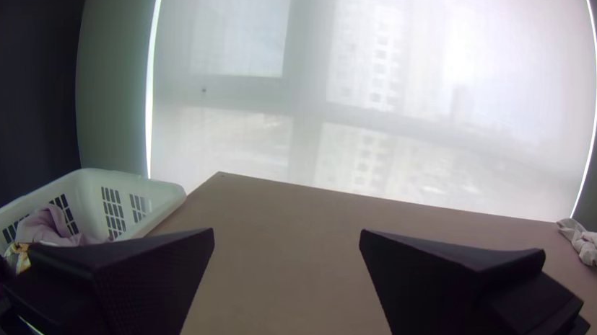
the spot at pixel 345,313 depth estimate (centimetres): 24
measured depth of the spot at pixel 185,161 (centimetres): 79
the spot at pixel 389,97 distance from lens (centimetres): 65
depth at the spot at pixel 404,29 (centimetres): 59
